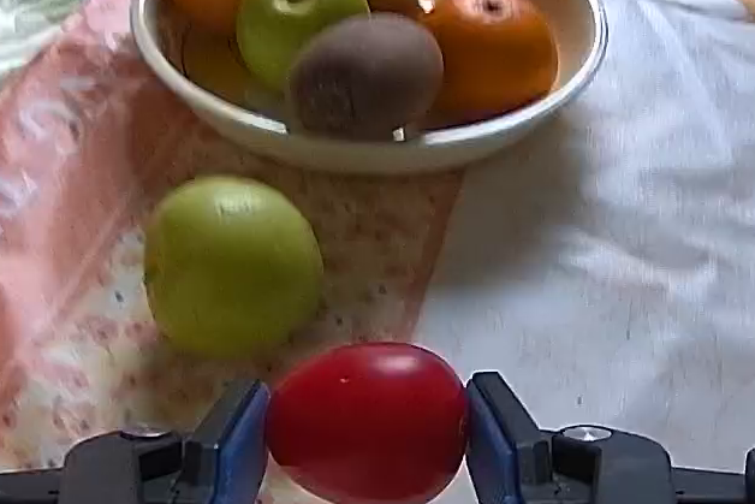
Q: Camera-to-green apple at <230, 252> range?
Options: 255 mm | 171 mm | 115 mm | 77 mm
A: 255 mm
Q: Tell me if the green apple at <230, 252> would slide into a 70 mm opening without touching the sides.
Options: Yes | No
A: Yes
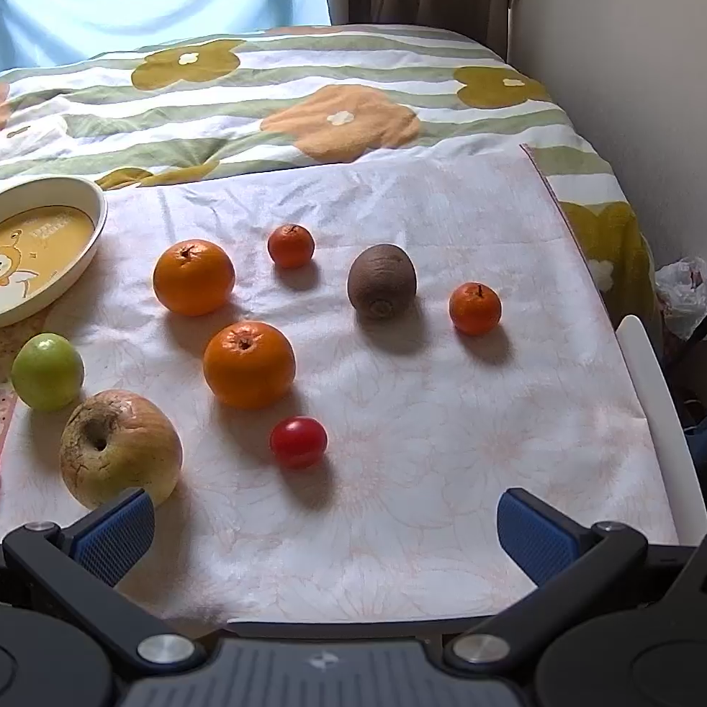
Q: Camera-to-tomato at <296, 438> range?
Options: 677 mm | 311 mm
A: 311 mm
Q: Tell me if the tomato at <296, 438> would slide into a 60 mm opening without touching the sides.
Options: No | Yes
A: Yes
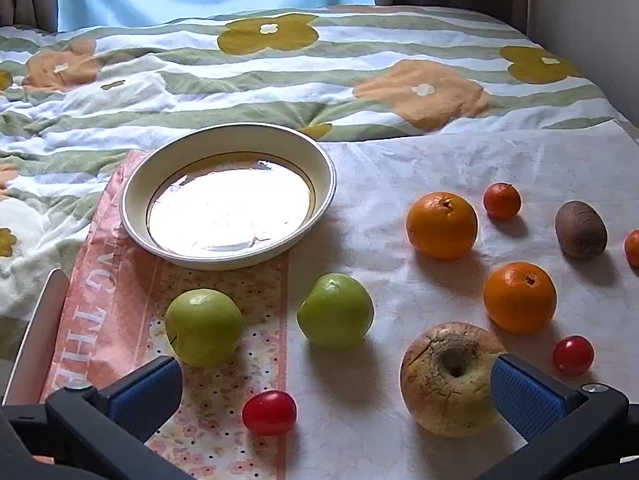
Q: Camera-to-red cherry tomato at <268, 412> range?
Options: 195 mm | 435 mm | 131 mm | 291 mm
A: 291 mm
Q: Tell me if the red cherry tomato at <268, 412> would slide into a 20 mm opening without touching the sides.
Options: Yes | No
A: No
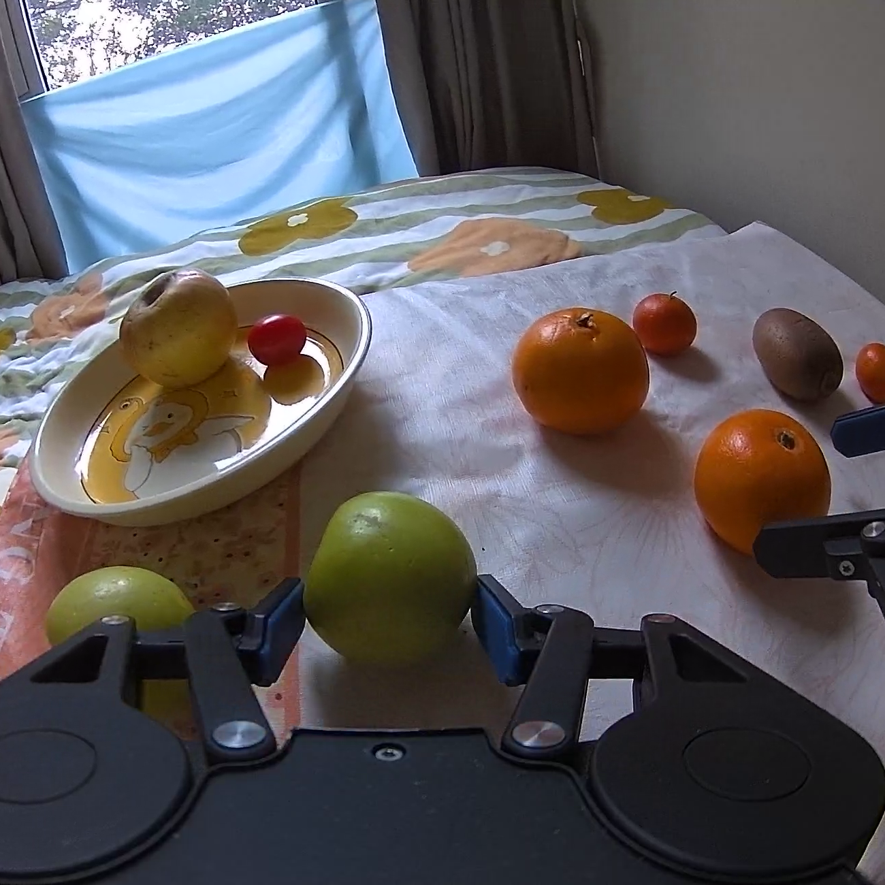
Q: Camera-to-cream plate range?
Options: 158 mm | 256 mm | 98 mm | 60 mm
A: 256 mm
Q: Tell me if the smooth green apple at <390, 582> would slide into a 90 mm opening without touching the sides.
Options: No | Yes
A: Yes
